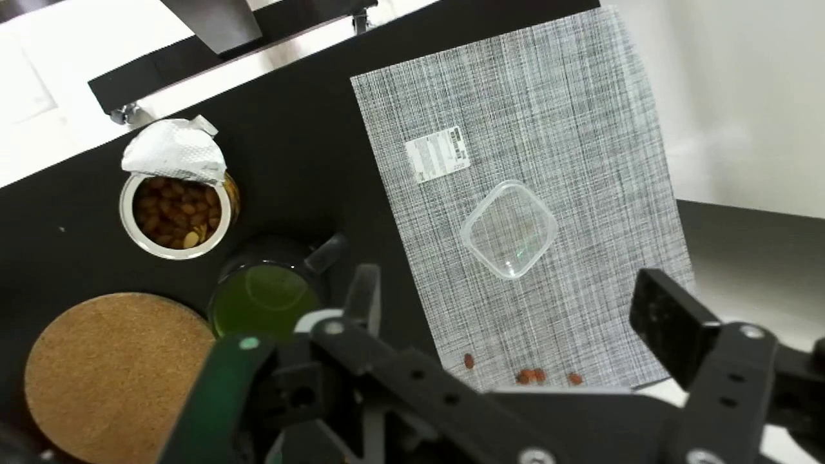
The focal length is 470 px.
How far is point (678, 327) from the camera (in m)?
0.13
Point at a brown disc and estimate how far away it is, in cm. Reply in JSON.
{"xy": [118, 352], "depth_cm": 45.6}
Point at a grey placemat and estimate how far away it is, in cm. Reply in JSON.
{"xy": [539, 89], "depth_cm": 51.9}
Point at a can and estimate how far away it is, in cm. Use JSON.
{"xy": [227, 192], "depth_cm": 41.6}
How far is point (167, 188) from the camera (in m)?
0.42
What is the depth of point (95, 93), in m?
1.02
